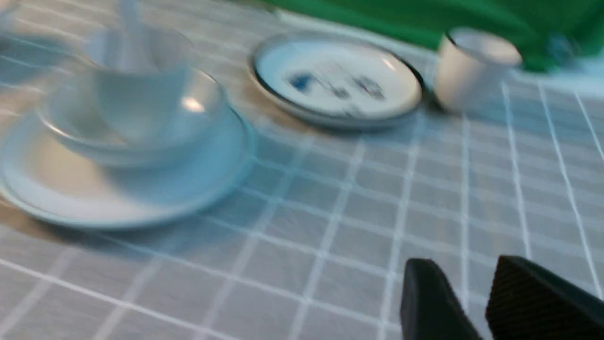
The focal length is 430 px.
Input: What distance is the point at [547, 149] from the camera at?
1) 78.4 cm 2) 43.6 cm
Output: 2
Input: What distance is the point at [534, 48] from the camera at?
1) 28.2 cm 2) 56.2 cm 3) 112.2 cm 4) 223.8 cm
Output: 2
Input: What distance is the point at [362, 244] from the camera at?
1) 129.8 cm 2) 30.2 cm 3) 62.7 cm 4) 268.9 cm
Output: 2
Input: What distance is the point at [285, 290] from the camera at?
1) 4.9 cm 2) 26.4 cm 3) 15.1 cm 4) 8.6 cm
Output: 2
